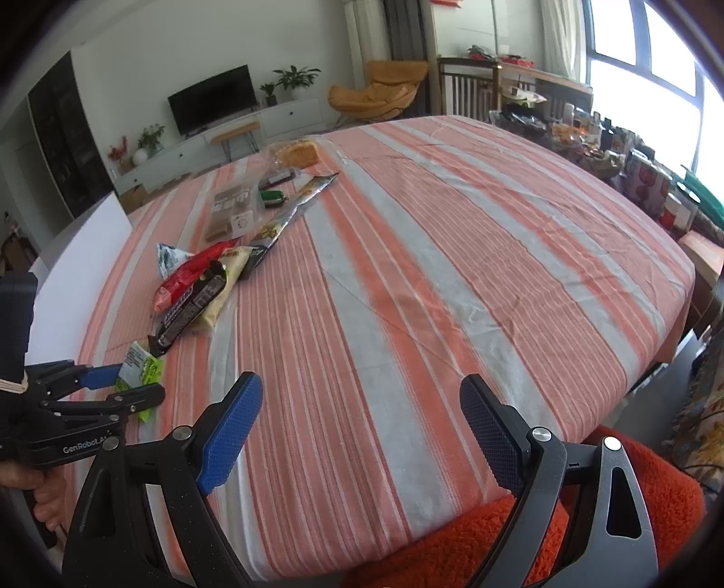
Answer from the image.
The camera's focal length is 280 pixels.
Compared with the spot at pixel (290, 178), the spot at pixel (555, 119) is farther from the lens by 260 mm.
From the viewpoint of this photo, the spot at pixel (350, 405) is 163 mm away.
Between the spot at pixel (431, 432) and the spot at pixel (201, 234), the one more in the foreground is the spot at pixel (431, 432).
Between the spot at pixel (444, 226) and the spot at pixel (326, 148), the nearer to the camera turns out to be the spot at pixel (444, 226).
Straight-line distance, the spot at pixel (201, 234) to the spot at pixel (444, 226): 319 mm.
